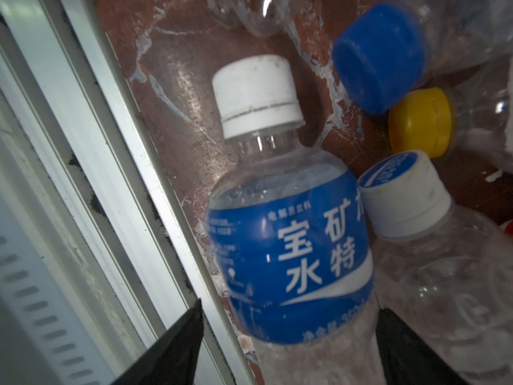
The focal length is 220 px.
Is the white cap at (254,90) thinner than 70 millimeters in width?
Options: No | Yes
Yes
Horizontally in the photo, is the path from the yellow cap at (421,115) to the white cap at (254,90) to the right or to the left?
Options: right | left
left
